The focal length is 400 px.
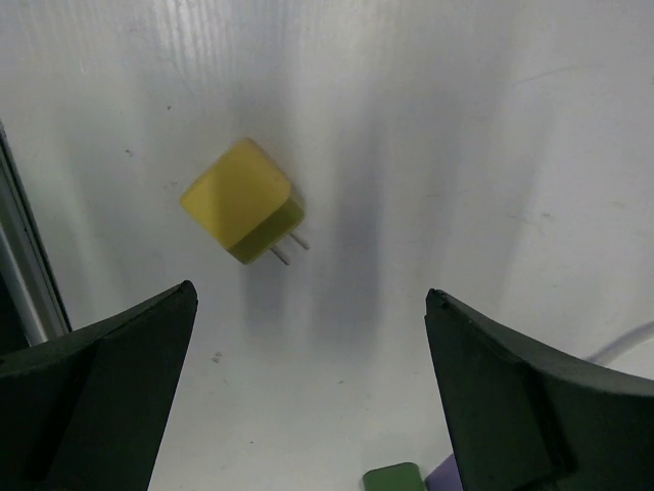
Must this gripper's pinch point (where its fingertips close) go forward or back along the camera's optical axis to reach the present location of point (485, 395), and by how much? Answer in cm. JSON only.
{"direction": "back", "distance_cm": 5.6}

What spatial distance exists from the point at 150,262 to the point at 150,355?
120 millimetres

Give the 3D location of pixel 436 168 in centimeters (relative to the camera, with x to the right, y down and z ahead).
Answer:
(5.7, -4.1, 20.3)

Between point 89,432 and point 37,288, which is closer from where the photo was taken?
point 89,432

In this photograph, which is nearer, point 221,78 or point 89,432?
point 89,432

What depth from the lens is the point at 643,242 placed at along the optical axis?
0.760ft

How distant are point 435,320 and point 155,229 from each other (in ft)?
0.498

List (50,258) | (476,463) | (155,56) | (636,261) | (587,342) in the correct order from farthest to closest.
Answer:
(587,342) > (636,261) > (50,258) > (155,56) > (476,463)

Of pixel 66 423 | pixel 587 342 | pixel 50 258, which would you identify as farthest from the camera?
pixel 587 342

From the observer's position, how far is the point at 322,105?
186mm

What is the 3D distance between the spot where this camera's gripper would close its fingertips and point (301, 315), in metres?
0.097

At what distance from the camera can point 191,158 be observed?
19.4 cm

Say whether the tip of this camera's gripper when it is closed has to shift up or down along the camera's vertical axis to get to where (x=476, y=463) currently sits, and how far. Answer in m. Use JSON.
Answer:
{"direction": "down", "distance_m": 0.036}

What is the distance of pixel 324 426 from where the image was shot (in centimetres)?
29.2

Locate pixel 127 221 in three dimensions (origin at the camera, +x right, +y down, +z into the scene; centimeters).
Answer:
(-10.4, -1.4, 20.8)

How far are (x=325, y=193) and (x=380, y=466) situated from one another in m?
0.237

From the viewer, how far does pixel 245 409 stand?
0.279 metres

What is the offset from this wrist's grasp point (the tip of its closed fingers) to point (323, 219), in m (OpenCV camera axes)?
(0.005, -0.033, 0.064)

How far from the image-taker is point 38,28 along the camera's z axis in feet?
0.540

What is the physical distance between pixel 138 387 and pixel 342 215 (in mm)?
134

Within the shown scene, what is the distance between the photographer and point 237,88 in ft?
0.590

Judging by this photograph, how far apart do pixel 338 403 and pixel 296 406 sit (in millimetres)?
30

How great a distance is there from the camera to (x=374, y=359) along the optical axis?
0.263 metres

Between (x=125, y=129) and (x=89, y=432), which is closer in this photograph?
(x=89, y=432)

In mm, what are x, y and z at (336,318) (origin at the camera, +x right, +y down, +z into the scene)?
(7, 43, 245)

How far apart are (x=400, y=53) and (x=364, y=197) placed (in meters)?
0.069

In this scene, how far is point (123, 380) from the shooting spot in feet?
0.317
